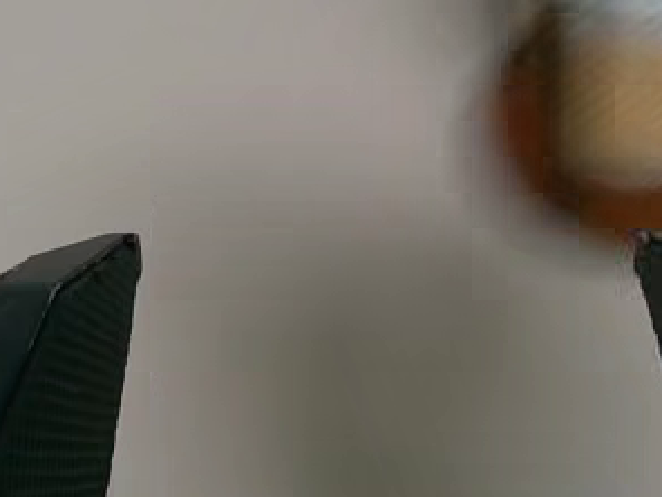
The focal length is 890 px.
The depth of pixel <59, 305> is 0.075 m.
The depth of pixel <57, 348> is 0.073 m.
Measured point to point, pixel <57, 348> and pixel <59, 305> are 0.004 m apart.
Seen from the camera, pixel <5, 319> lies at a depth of 0.073 m.
